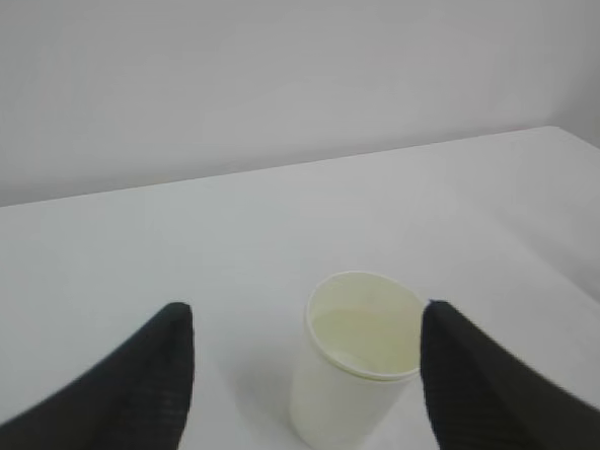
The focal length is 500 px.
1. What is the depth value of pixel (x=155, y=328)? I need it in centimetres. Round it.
10
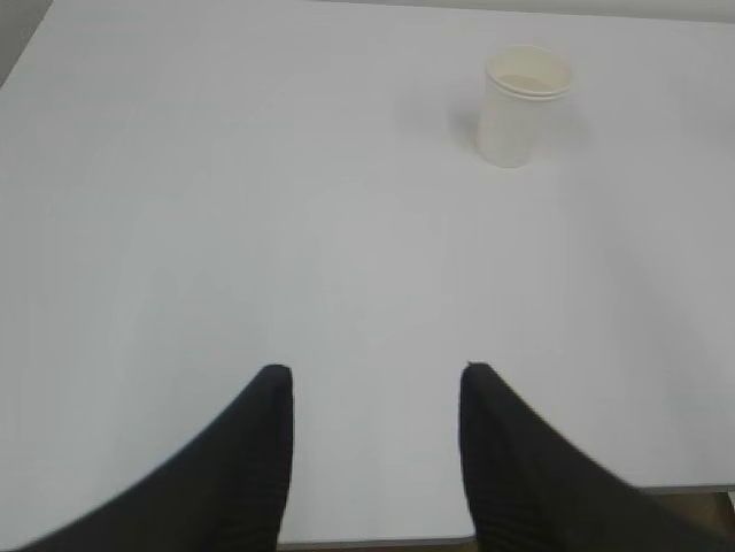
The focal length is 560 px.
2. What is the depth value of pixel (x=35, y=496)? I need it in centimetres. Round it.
31
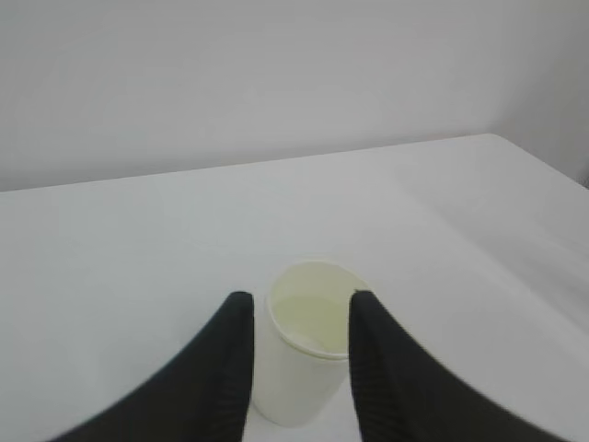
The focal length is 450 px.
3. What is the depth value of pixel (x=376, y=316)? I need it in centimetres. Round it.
10
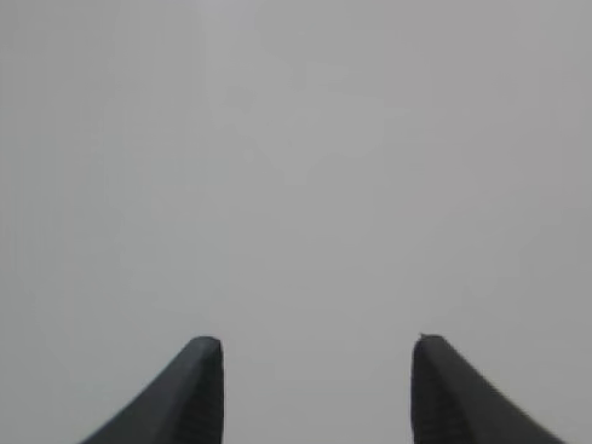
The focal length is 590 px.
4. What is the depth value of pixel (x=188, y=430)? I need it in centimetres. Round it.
9
